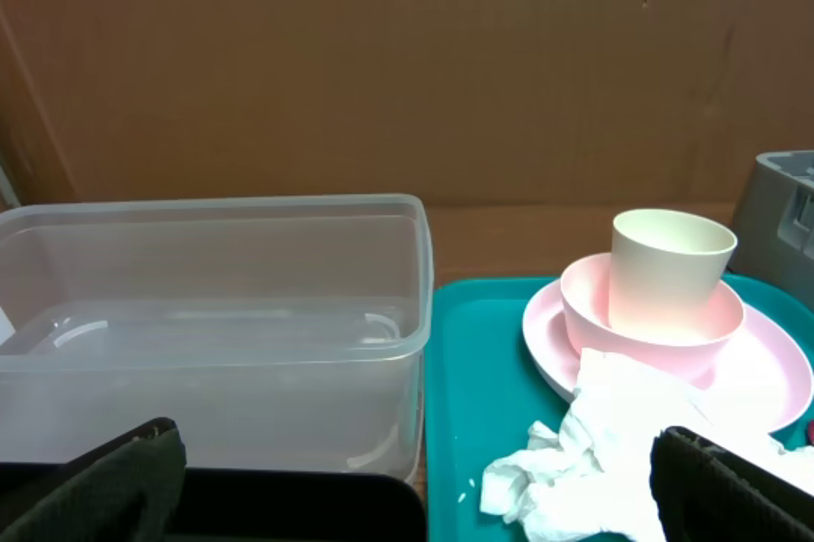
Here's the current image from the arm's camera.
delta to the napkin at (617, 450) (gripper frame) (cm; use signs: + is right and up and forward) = [+10.1, -12.0, +11.4]
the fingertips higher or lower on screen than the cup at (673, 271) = lower
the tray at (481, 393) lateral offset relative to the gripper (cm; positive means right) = +4.1
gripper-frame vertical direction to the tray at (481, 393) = down
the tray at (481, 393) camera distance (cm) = 33.2
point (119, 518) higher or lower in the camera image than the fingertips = lower
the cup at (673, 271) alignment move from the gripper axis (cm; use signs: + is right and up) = [+16.2, -6.5]
